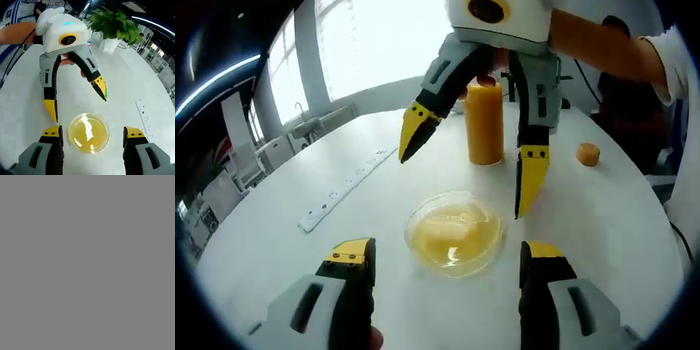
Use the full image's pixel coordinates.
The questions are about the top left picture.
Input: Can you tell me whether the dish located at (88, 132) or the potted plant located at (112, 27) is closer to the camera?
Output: the dish
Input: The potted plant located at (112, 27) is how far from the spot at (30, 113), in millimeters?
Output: around 516 mm
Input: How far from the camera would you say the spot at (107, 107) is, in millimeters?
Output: around 230 mm
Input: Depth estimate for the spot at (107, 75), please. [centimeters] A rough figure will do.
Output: around 33 cm
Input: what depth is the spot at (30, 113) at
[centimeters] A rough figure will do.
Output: around 16 cm
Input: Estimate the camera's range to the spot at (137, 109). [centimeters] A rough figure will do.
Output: around 25 cm
